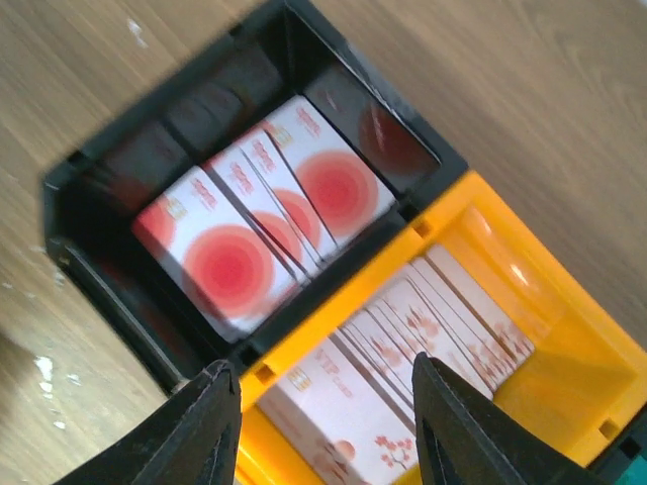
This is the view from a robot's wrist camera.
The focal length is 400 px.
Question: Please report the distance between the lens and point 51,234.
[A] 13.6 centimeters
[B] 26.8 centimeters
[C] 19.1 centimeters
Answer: [C]

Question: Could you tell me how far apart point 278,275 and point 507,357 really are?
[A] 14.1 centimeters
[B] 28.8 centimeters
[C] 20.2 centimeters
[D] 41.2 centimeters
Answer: [A]

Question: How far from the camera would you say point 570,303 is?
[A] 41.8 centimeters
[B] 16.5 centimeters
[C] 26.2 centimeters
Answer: [B]

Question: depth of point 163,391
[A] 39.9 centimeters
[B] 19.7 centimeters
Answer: [B]

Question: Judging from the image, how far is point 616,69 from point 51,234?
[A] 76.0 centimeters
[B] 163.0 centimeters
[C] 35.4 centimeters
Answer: [C]

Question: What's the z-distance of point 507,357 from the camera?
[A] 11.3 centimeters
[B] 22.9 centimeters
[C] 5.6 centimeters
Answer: [B]

